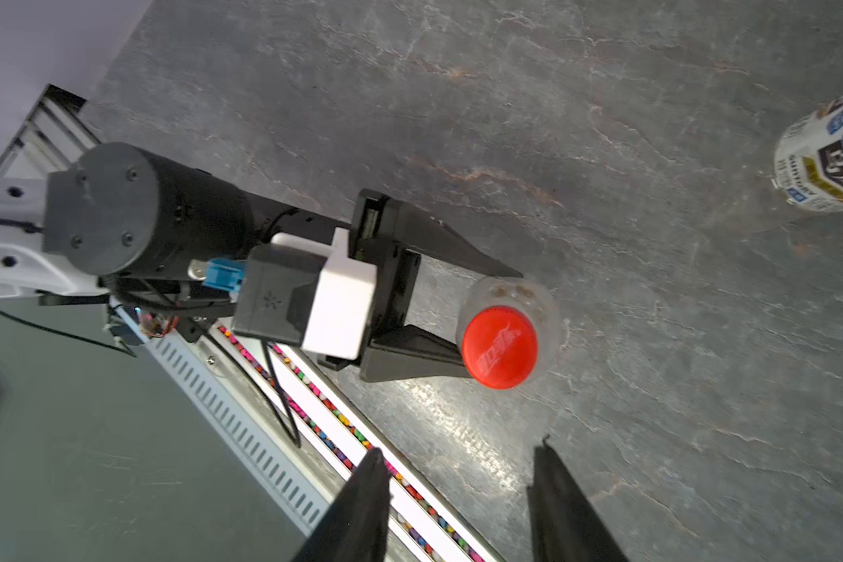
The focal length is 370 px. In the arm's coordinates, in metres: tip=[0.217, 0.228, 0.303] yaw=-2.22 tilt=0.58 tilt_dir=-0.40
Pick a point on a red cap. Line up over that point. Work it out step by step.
Red cap: at (499, 347)
Spot straight below the gripper: (502, 342)
Error right in the picture ≈ 0.008 m
Error up in the picture ≈ 0.025 m
Picture right, in the arm's axes = (cos(yaw), sin(yaw)) = (cos(-2.22), sin(-2.22)) = (-0.605, -0.797)
Picture up, in the arm's axes = (-sin(yaw), cos(yaw)) = (0.797, -0.605)
Move = error right · picture right + error up · picture up = 0.008 · (-0.605, -0.797) + 0.025 · (0.797, -0.605) = (0.015, -0.022) m
New position = tip + move = (0.217, 0.228) + (0.015, -0.022) = (0.232, 0.206) m
Distance to move = √(0.015² + (-0.022)²) = 0.027 m
Lined up before moving (within 0.02 m)? 0.027 ≥ 0.02, so no
